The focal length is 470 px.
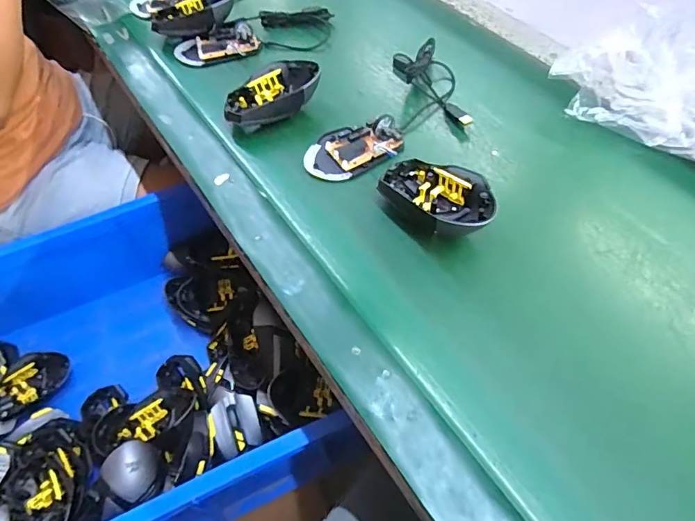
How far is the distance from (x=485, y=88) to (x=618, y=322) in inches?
12.52

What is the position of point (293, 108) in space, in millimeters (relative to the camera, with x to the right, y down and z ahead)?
(-61, -172, 534)

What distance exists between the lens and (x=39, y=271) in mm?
740

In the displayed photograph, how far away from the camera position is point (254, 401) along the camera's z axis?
0.599m

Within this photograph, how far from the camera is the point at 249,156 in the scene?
0.539 meters

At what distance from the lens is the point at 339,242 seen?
1.530 feet

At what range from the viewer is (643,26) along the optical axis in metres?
0.592

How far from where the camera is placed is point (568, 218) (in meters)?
0.467

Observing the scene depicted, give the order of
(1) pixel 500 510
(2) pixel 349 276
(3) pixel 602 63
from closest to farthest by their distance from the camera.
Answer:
(1) pixel 500 510, (2) pixel 349 276, (3) pixel 602 63

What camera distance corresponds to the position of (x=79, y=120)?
819 millimetres

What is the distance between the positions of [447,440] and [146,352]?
1.849ft

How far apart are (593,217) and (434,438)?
0.897 feet

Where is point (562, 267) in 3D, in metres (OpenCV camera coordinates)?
(0.197, 0.007, 0.434)

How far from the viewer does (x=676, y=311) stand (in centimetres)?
40.5

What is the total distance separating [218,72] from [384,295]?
0.390 m

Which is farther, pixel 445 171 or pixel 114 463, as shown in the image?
pixel 114 463

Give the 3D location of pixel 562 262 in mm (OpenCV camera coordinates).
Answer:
(198, 2, 437)

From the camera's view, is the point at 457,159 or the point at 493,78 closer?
the point at 457,159

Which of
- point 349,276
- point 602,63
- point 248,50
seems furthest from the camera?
point 248,50

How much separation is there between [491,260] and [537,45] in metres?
0.344

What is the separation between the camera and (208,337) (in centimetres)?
75.7

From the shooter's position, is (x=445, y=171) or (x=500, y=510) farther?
(x=445, y=171)

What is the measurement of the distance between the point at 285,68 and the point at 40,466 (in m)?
0.588
